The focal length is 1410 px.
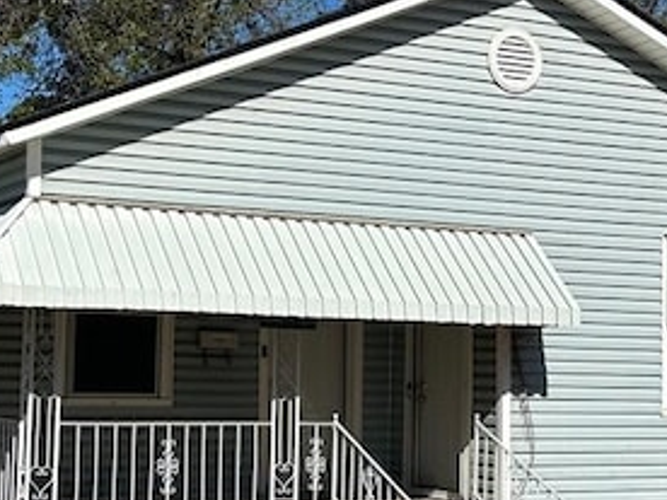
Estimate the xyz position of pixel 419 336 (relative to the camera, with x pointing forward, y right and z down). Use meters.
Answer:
(14.76, 0.89, 0.91)

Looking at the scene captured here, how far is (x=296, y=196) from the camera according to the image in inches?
511

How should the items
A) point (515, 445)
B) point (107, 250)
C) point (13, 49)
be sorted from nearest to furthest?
point (107, 250) → point (515, 445) → point (13, 49)

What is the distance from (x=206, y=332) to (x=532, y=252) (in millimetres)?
3253

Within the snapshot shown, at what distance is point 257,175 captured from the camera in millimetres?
12808

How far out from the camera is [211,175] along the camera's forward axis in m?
12.6

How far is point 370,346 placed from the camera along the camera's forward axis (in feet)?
48.7

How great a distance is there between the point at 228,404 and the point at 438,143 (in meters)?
3.27

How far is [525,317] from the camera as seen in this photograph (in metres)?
12.8

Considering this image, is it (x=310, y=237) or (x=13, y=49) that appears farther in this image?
(x=13, y=49)

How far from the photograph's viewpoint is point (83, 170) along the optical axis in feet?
39.4

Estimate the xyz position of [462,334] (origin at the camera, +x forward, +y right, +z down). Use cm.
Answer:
(1419, 129, 85)

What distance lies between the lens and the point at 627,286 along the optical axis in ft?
47.4

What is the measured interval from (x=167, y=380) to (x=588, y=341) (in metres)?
4.19

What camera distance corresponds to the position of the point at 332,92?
519 inches

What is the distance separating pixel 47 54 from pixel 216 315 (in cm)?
1563

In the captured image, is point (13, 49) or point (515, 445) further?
point (13, 49)

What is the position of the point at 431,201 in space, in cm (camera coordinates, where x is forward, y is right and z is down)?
(1362, 94, -46)

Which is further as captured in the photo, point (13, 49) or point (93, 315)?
point (13, 49)

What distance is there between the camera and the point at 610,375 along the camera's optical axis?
14.2 m

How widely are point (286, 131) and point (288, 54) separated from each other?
70 cm

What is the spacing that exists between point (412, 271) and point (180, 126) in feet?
8.07

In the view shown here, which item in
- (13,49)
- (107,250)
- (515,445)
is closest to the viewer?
(107,250)
